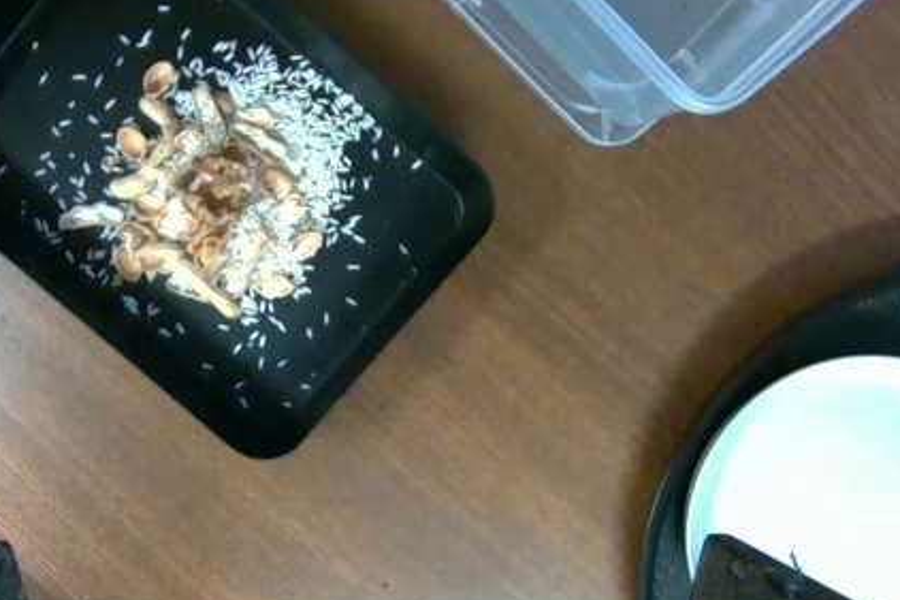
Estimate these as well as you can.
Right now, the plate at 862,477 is 39.5cm from the gripper tips.
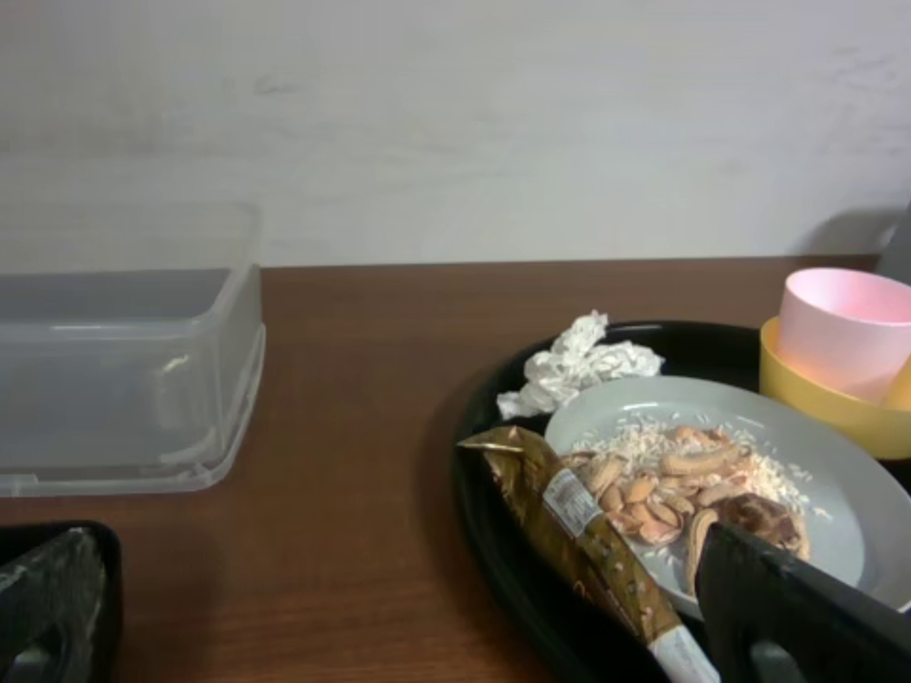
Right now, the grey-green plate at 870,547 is 32.8cm from the gripper tips.
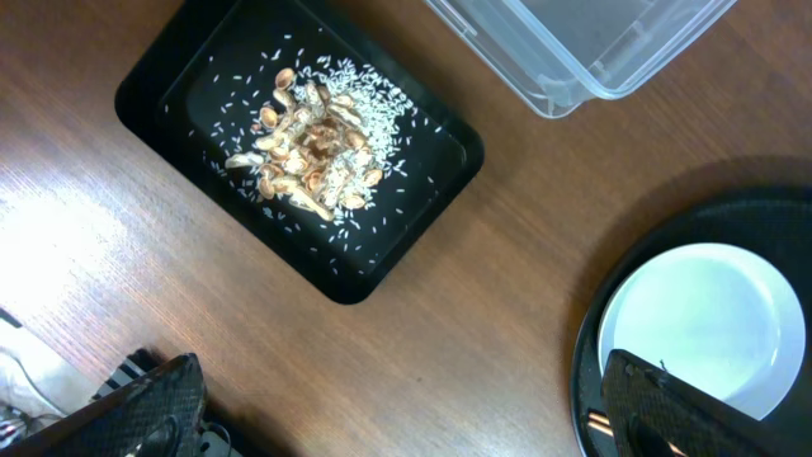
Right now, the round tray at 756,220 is 43.2cm from the gripper tips.
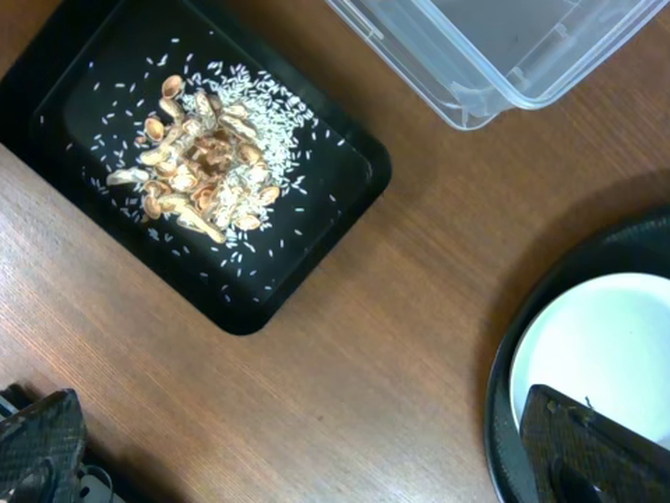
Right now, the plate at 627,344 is 40.2cm from the gripper tips.
